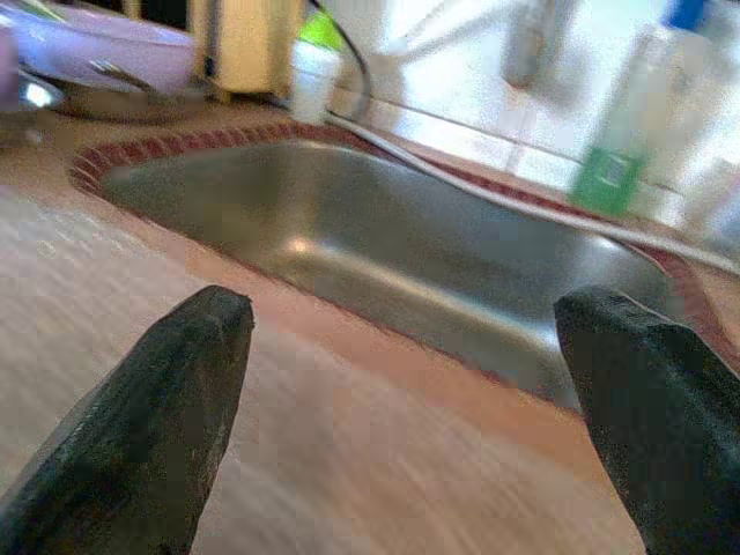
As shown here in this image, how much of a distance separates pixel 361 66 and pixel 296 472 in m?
0.532

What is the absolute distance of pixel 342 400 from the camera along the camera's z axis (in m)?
0.152

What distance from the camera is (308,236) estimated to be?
543mm

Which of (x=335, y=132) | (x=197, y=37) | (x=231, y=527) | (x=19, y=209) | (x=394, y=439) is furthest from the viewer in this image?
(x=335, y=132)

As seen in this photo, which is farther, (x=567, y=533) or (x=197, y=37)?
(x=197, y=37)

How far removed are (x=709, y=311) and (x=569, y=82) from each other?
28.9 cm

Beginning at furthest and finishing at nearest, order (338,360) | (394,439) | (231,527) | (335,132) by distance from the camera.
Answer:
(335,132), (338,360), (394,439), (231,527)

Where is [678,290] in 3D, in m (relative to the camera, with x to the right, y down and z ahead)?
(0.234, 0.015, 0.349)

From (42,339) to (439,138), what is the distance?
1.614ft

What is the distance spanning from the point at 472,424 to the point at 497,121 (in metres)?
0.451

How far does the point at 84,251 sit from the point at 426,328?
353 mm

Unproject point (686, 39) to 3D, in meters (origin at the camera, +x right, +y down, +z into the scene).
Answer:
(0.277, -0.202, 0.404)

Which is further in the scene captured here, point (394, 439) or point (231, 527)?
point (394, 439)

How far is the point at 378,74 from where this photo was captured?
565 mm

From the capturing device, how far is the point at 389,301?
1.710 feet

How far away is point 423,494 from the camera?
0.127 metres

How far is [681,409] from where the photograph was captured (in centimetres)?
6.5

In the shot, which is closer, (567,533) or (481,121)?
(567,533)

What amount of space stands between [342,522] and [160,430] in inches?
2.81

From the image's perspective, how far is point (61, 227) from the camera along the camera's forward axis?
0.212m

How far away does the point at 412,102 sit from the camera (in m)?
0.562

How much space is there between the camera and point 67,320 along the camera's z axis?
6.23 inches

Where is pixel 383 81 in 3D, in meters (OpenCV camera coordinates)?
(0.017, -0.232, 0.567)
